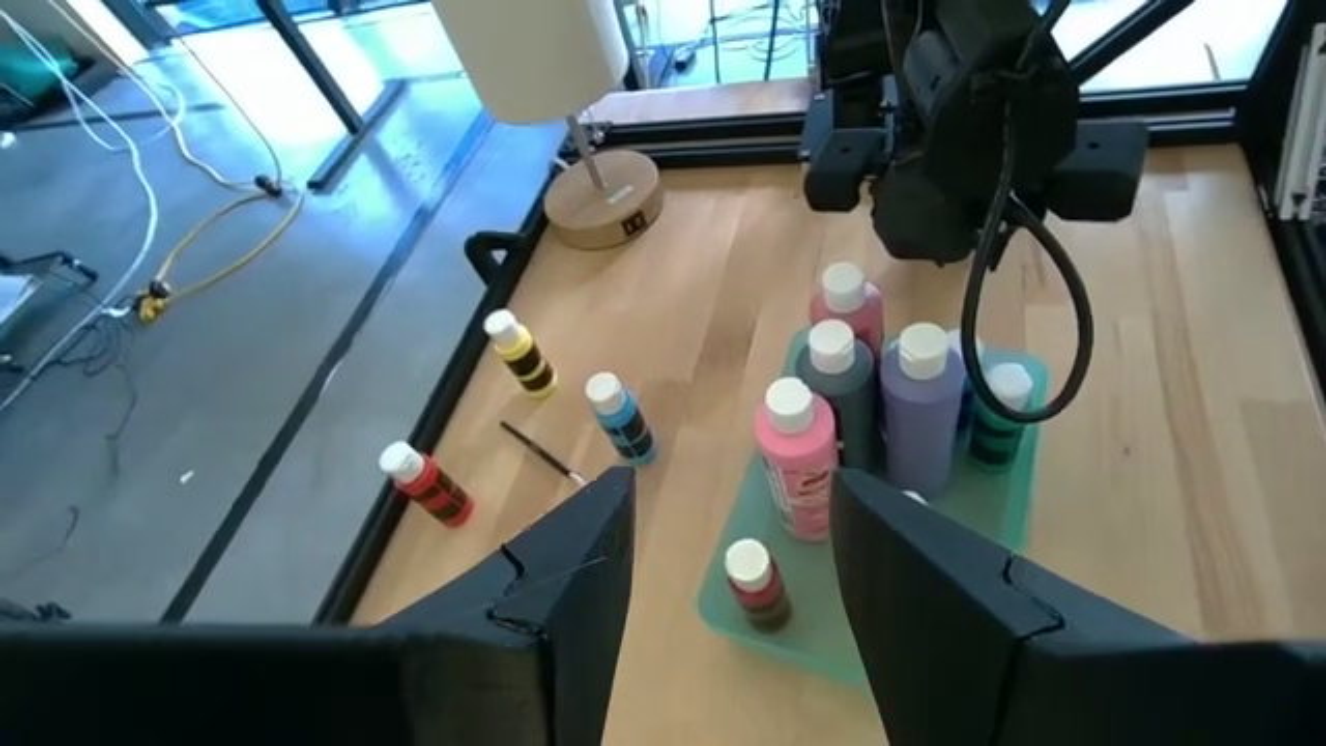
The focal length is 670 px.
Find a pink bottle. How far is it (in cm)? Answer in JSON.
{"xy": [794, 417], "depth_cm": 39.0}
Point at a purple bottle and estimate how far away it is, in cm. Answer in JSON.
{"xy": [923, 380], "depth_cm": 40.0}
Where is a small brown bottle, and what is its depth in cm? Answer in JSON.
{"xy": [757, 587], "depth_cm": 41.2}
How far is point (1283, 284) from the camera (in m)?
0.533
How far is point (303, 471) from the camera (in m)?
1.843
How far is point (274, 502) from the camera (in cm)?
180.4
